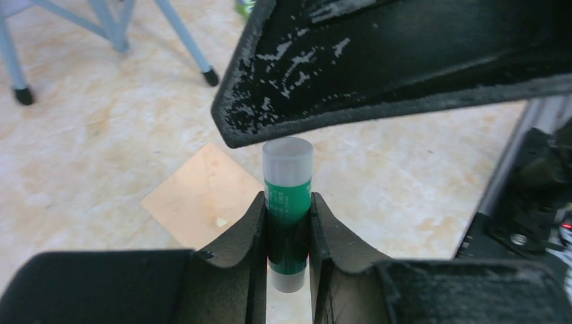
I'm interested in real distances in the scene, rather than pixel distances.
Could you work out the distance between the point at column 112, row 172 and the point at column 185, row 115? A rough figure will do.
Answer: Roughly 11 centimeters
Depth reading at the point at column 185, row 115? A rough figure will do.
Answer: Roughly 39 centimeters
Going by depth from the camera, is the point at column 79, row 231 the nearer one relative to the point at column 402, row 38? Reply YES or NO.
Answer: NO
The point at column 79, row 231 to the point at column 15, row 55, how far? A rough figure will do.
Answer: Roughly 22 centimeters
